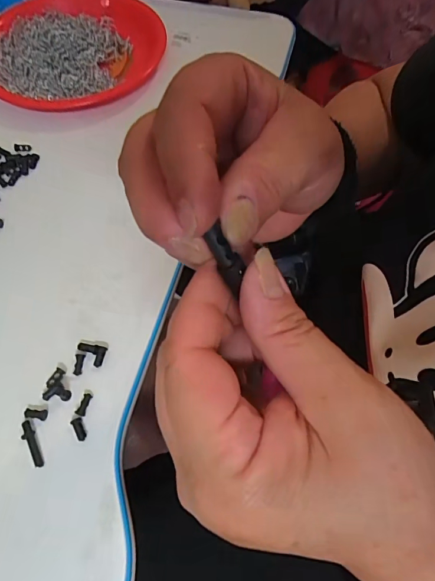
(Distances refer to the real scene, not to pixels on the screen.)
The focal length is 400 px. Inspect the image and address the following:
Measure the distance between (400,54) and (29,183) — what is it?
0.839 meters

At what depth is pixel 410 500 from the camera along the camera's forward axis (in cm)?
11.0

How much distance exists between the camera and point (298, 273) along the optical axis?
23.0cm

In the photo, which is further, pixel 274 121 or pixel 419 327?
pixel 419 327

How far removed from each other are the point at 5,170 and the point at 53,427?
276mm

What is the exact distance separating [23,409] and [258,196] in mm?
261

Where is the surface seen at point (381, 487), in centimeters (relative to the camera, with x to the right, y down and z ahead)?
(4.5, 5.4, 11.0)

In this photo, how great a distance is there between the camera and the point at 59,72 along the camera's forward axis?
0.472m

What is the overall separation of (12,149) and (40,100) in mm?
63

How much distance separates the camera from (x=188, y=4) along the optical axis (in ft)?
1.881

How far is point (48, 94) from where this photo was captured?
446mm

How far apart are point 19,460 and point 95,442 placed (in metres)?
0.055

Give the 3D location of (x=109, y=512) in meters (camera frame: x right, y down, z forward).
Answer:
(-0.074, 0.152, 0.275)

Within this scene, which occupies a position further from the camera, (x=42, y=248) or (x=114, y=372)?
(x=42, y=248)

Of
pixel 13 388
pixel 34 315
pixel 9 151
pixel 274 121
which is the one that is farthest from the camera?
pixel 9 151

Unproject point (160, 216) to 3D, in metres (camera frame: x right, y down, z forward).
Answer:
(-0.019, -0.024, 0.133)

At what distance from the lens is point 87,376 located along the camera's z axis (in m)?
0.314

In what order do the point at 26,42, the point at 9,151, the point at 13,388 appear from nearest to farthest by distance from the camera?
the point at 13,388 → the point at 9,151 → the point at 26,42

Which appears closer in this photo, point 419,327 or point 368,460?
point 368,460

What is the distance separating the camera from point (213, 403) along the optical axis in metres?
0.112

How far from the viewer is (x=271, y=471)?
106 millimetres

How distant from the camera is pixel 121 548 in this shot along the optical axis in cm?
26.4

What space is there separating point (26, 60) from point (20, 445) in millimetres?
447
